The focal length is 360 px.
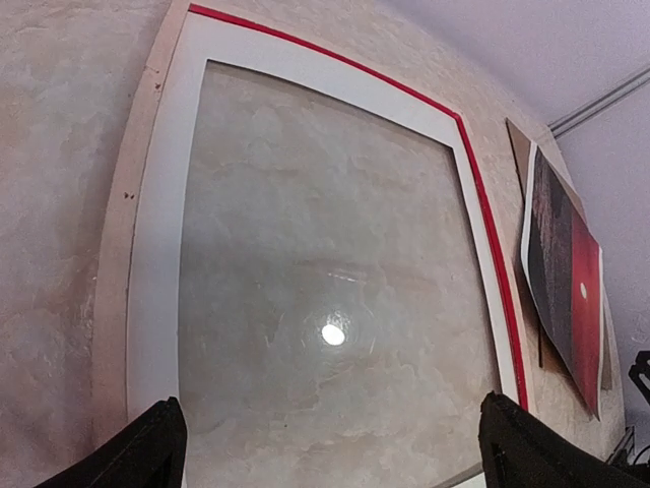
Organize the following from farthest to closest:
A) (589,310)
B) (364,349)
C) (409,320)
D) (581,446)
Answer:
(589,310)
(581,446)
(409,320)
(364,349)

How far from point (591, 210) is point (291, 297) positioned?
0.80 metres

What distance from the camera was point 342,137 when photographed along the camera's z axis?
0.28m

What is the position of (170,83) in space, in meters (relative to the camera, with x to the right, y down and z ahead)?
(-0.103, -0.106, 0.206)

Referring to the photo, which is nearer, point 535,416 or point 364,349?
point 364,349

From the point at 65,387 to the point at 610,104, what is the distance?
40.47 inches

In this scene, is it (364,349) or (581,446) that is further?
(581,446)

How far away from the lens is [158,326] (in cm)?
15.4

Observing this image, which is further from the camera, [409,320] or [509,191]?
[509,191]

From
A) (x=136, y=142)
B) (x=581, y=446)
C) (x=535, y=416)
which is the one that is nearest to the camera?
(x=136, y=142)

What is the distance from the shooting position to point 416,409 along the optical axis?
0.22 m

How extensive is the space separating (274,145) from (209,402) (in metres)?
0.17

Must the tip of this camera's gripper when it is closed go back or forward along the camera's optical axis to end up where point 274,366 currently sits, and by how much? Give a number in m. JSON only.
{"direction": "forward", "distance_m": 0.089}

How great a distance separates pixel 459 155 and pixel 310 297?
0.24 m

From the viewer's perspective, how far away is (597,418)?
15.20 inches

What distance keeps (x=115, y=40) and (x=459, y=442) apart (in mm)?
390

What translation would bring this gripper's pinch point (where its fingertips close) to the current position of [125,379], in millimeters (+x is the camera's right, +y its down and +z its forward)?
(-86, 6, 33)

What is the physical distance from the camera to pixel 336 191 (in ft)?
0.83

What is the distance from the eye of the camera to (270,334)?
18.9 cm

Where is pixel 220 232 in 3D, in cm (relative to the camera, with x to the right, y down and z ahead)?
(-5.9, -0.7, 19.5)

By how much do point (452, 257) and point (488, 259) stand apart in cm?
4.8

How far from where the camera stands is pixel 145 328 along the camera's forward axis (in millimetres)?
150

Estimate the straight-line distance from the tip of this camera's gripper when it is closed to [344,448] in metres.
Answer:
0.11

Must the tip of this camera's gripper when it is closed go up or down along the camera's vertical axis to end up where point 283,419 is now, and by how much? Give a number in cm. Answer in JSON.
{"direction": "down", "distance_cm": 4.2}

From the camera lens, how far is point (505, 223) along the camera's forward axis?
38.4 centimetres

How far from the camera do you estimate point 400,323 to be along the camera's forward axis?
0.24 m

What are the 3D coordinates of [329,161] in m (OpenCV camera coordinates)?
(0.003, -0.061, 0.260)
